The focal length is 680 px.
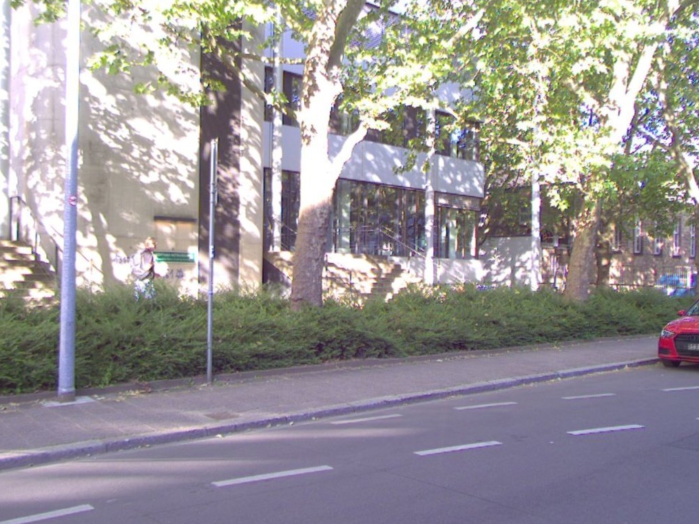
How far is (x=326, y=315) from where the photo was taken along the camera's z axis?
449 inches

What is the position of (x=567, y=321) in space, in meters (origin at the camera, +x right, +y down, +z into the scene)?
(4.93, 1.30, 15.89)

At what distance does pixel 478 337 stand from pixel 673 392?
4.26 metres

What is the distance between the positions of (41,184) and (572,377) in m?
12.6

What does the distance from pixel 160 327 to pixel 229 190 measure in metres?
10.1

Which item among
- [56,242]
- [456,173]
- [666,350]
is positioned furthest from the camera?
[456,173]

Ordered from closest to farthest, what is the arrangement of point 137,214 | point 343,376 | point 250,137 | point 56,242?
point 343,376 < point 56,242 < point 137,214 < point 250,137

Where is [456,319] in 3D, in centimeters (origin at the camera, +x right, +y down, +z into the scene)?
(216, 112, 1395)

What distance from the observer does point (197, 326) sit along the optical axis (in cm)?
971

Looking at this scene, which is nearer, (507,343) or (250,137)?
(507,343)

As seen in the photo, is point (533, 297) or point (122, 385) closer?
point (122, 385)

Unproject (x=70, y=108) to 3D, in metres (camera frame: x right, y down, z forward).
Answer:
(-3.23, -1.71, 7.74)

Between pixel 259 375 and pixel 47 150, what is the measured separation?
968 cm

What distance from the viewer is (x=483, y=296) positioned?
1589 centimetres

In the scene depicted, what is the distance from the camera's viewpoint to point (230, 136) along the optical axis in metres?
19.1

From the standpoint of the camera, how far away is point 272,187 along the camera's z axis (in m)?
21.4

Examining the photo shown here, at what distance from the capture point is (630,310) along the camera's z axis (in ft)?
58.7

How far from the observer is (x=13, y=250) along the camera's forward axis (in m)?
15.4

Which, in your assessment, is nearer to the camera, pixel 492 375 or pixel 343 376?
pixel 343 376

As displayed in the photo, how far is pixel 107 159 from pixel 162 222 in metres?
2.09

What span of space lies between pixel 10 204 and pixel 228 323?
9504mm

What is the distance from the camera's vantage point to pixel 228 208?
1907 cm

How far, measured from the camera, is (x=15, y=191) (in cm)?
1670
